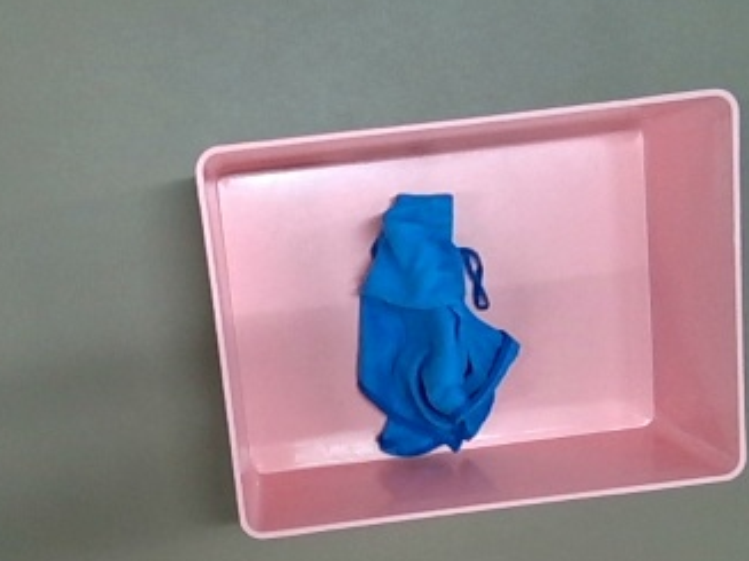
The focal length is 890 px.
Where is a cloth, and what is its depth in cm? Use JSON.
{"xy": [431, 358], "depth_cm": 58.8}
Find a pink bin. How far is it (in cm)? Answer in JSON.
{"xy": [598, 209], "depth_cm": 62.3}
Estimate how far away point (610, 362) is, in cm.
64.4
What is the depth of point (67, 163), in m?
0.606
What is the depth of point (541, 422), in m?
0.651
